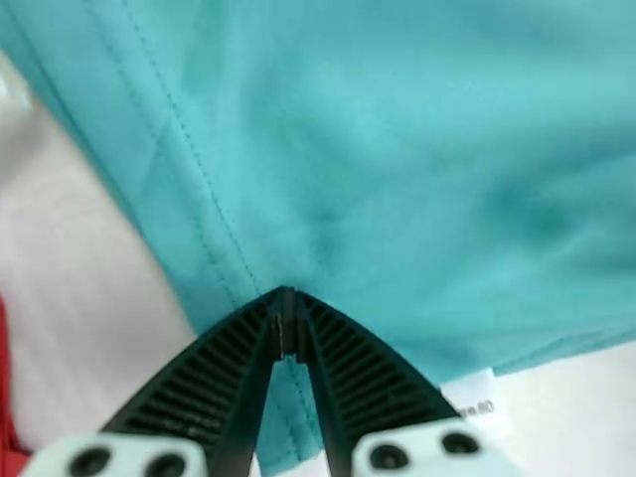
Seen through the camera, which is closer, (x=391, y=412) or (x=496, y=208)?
(x=391, y=412)

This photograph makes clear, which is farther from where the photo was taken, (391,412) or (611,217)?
(611,217)

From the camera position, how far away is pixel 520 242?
0.119m

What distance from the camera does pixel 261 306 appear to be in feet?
0.371

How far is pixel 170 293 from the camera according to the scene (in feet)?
0.401

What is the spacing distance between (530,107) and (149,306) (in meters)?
0.110

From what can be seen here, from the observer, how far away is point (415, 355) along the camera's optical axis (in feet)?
0.412

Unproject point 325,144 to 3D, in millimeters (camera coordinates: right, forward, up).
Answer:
(2, 110, 23)

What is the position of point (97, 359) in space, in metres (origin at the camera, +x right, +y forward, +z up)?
(-0.063, 0.130, -0.035)

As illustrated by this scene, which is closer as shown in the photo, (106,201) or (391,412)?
(391,412)

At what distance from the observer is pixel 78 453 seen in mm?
71

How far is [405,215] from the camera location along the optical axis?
116 mm

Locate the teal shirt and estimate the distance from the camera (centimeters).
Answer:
[397, 149], 11.0 centimeters

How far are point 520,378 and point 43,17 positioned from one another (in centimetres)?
15.2

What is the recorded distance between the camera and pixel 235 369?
0.311ft

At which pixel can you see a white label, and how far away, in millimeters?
(477,398), 129 millimeters

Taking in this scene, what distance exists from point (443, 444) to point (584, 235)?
0.073m

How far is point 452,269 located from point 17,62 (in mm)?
119

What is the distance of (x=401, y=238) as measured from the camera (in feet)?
0.384
